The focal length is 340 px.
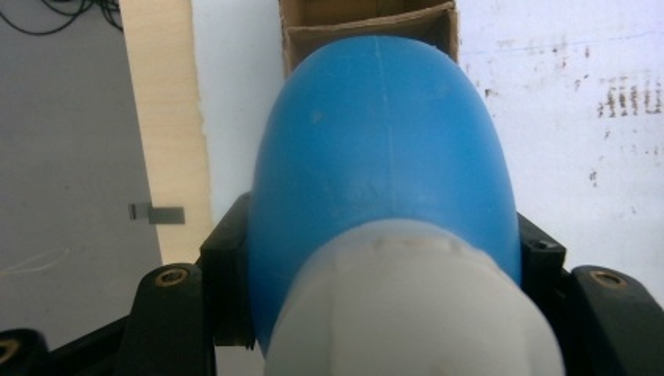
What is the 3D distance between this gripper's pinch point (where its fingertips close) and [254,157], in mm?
287

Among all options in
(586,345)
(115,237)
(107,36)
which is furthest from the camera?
(115,237)

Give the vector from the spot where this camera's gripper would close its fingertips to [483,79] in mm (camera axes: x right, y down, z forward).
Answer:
(145, -120, 234)

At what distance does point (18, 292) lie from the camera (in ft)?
3.803

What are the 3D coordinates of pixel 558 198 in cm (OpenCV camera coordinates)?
(24.3, 1.0, 36.3)

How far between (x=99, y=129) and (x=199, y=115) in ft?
2.898

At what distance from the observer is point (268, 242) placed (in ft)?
0.275

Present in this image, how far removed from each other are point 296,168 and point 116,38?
1.204 meters

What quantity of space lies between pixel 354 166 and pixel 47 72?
1343mm

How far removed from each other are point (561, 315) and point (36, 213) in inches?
57.05

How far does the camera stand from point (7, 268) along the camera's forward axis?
1.144 metres

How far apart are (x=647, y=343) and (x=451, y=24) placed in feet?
0.581

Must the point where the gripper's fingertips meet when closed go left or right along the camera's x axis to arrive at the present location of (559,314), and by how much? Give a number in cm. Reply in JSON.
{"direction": "right", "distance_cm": 4.6}

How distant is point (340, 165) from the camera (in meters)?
0.079

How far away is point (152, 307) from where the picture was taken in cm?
7.0

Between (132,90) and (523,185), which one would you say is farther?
(132,90)

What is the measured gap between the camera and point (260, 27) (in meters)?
0.358

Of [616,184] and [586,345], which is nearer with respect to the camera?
[586,345]

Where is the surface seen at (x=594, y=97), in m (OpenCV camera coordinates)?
(0.268, -0.093, 0.345)

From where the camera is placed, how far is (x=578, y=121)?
349mm

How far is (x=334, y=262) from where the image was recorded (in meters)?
0.067

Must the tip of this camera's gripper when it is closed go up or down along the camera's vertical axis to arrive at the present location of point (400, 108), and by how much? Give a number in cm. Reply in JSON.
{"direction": "up", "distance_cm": 2.6}

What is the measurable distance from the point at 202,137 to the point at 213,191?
0.208 ft

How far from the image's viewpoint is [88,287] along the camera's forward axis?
1142 mm

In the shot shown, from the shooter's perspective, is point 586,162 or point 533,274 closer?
point 533,274

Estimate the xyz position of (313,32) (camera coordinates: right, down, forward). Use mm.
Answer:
(-11, -90, 194)

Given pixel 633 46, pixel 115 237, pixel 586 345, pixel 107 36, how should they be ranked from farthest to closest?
pixel 115 237 → pixel 107 36 → pixel 633 46 → pixel 586 345
